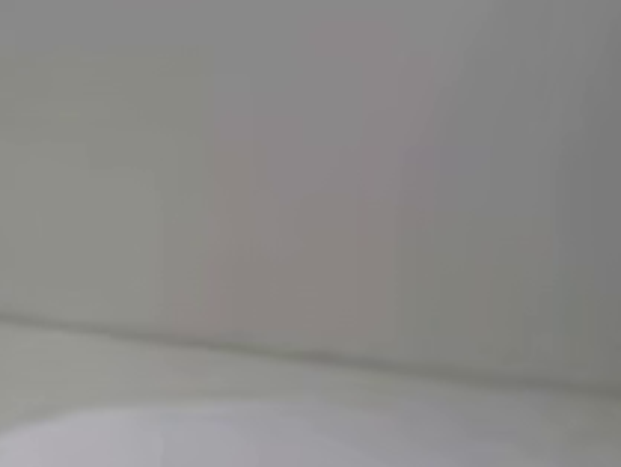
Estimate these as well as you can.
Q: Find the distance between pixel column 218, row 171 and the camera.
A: 64.5 centimeters.
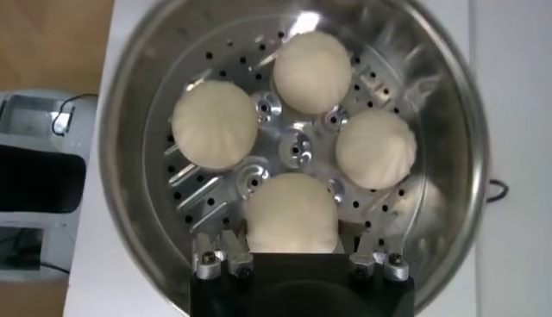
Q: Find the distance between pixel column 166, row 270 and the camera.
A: 20.2 centimeters.
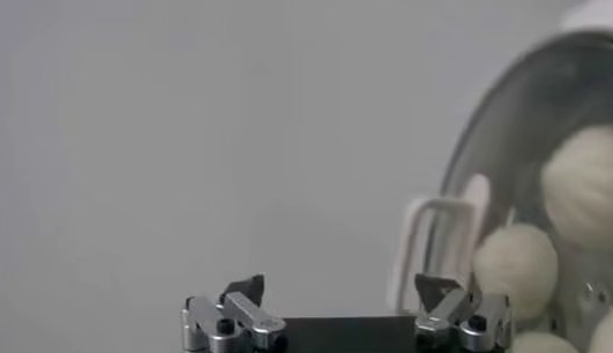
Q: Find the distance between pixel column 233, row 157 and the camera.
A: 58.4 centimeters.
